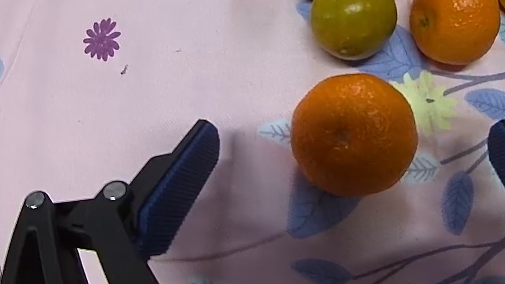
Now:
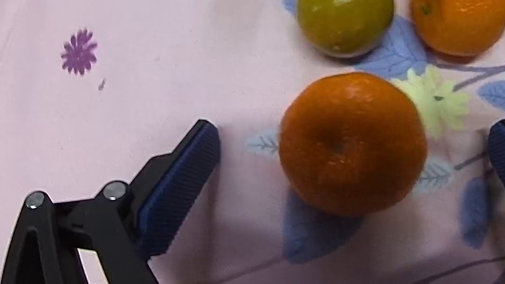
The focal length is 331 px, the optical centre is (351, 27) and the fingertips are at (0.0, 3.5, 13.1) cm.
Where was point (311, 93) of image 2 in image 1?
[322, 89]
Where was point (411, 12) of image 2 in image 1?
[410, 23]
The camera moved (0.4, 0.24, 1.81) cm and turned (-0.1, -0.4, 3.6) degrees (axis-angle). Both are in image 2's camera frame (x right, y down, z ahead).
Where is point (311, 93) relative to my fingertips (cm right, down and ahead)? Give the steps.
Same point in image 1: (322, 89)
Lens distortion: small
Without the rotation = (322, 89) rotated by (0.1, 0.4, -3.6) degrees = (328, 90)
Disparity in x = 328 - 311 = 17 px
Pixels from centre = 328 - 351 = -23 px
Depth = (focal length * move right - pixels from centre * move ahead) / disparity = (331 * 0.4 - (-23) * 1.81) / 17 = (132.4 - (-41.63)) / 17 = 174.03 / 17 = 10.2 cm
Right of the camera = (x - centre x) * depth / focal length = (311 - 351) * 10.2 / 331 = -1.2 cm
Down from the camera = (y - centre y) * depth / focal length = (93 - 27) * 10.2 / 331 = 2.0 cm
Offset = (right, down, depth) - fingertips = (-1.2, 2.0, 10.2) - (0.0, 3.5, 13.1) = (-1.2, -1.5, -2.9) cm
Would the fingertips close on that exact spot? no
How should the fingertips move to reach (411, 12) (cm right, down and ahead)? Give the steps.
Same point in image 1: (410, 23)
Lens distortion: small
Without the rotation = (410, 23) rotated by (0.1, 0.4, -3.6) degrees = (412, 19)
Disparity in y = 19 - 12 = 7 px, too small to triangulate
Estimated depth: about 13.9 cm
Right of the camera = (x - centre x) * depth / focal length = (411 - 351) * 13.9 / 331 = 2.5 cm
Down from the camera = (y - centre y) * depth / focal length = (12 - 27) * 13.9 / 331 = -0.6 cm
Offset = (right, down, depth) - fingertips = (2.5, -0.6, 13.9) - (0.0, 3.5, 13.1) = (2.5, -4.1, 0.8) cm
Would the fingertips close on that exact spot? no
